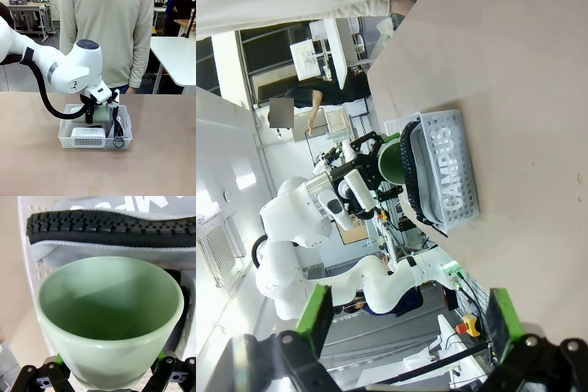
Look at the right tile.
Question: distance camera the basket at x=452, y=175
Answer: 489 mm, roughly.

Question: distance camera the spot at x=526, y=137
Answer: 325 mm, roughly.

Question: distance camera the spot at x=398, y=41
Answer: 648 mm, roughly.

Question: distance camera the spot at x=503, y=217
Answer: 438 mm, roughly.

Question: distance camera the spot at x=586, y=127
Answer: 227 mm, roughly.

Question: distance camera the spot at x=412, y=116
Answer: 511 mm, roughly.

